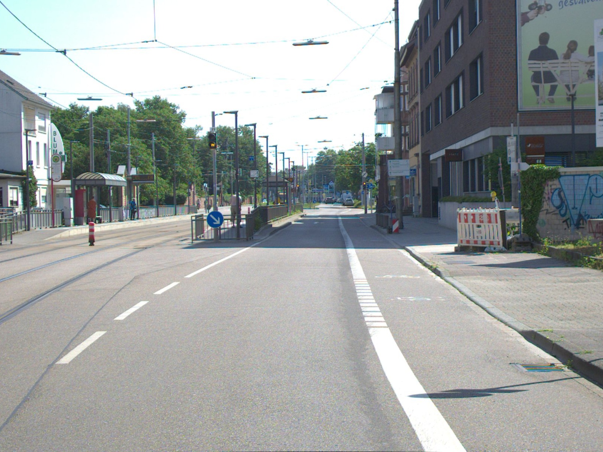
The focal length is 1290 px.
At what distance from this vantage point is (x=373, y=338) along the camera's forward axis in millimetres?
14583

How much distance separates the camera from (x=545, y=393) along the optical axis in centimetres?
1065

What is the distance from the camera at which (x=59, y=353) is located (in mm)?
13121

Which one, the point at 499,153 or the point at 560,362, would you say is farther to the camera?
the point at 499,153

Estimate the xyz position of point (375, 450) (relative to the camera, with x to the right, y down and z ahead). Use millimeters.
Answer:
(467, 1396, 8094)

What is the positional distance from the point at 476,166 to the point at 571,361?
49.3 m

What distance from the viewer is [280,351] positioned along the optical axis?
1331 cm

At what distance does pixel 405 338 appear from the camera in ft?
48.4

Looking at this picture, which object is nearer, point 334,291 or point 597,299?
point 597,299

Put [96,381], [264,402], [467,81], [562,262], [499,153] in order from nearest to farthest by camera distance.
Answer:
[264,402], [96,381], [562,262], [499,153], [467,81]

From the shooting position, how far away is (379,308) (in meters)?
18.4

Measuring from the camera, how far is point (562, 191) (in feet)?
109

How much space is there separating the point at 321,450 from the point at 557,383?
12.7 feet

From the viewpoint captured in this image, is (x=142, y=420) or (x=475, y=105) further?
(x=475, y=105)

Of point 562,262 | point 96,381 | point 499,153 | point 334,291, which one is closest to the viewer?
point 96,381

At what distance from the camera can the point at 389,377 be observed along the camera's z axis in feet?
37.7

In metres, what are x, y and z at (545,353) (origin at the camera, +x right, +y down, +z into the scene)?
(2.48, 1.29, 13.11)

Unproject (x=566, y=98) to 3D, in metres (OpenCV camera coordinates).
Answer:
(10.23, -4.87, 49.70)

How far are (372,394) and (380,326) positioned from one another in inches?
214

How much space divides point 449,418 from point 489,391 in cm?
145

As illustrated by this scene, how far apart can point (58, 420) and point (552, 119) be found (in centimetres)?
4243

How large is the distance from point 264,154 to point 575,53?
1523cm

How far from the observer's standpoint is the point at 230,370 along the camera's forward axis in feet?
39.1
